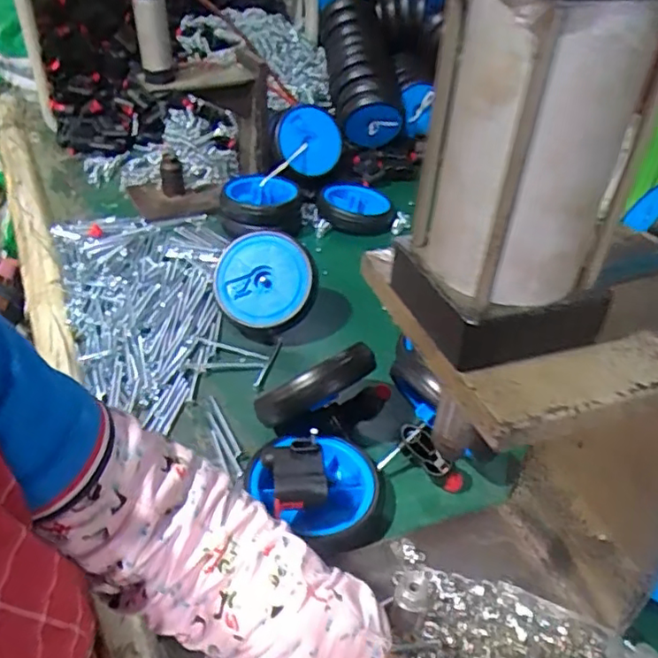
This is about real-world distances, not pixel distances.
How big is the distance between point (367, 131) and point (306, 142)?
0.701ft

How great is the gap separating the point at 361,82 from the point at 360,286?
0.53 metres

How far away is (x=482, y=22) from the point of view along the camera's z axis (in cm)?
21.7

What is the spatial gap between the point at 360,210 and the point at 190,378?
18.93 inches

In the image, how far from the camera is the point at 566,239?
234 mm

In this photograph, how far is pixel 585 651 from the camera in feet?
1.49

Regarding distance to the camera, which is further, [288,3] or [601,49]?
[288,3]

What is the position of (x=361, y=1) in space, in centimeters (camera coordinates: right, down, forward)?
(7.4, -75.3, 136.7)

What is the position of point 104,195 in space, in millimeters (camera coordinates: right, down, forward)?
(-408, -244, 1084)

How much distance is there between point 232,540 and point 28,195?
2.853 feet

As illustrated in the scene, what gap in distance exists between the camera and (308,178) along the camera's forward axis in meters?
1.09

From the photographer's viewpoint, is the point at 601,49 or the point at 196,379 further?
the point at 196,379

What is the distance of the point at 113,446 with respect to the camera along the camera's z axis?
0.32 meters

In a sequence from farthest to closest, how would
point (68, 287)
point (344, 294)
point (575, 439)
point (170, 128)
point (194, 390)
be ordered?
point (170, 128) > point (344, 294) > point (68, 287) > point (194, 390) > point (575, 439)

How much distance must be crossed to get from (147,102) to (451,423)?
1.16 m

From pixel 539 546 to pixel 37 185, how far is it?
100.8cm

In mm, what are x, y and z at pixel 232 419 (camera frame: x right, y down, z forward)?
(-108, 101, 663)

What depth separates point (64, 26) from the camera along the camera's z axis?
51.83 inches

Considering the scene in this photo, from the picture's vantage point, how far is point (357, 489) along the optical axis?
0.58 meters

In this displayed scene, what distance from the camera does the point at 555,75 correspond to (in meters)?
0.20

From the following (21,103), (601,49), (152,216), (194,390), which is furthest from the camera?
(21,103)

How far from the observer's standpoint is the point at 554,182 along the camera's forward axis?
0.21 metres

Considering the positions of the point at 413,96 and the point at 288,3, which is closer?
the point at 413,96
